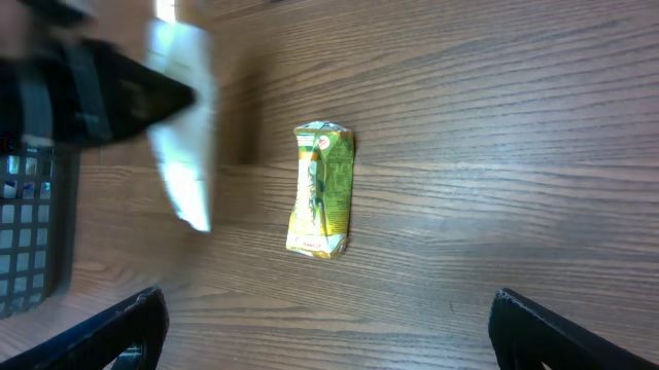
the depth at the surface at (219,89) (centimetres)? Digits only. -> 45.6
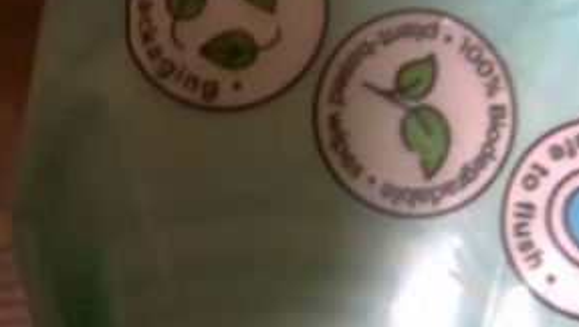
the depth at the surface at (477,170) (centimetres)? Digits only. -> 8.5
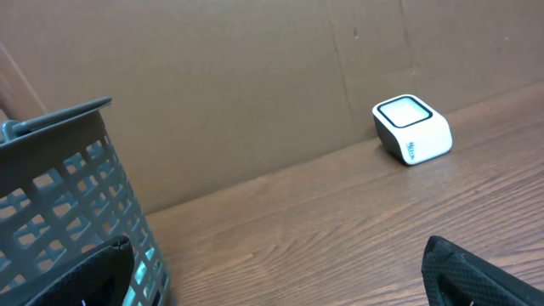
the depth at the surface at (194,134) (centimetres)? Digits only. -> 63.5
